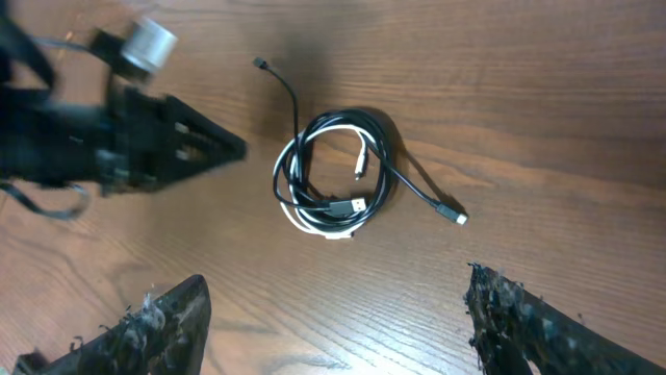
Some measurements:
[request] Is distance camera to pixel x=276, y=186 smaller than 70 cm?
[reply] yes
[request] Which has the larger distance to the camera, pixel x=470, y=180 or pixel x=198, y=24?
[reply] pixel x=198, y=24
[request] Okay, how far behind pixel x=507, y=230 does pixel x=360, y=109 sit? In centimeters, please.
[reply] 8.7 cm
